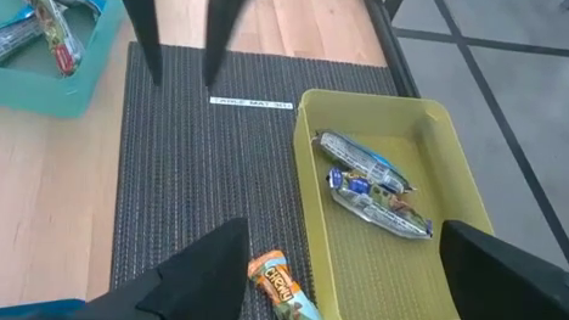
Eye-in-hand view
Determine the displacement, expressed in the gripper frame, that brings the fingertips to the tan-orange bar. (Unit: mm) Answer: Left by 19 mm, down by 182 mm and forward by 184 mm.
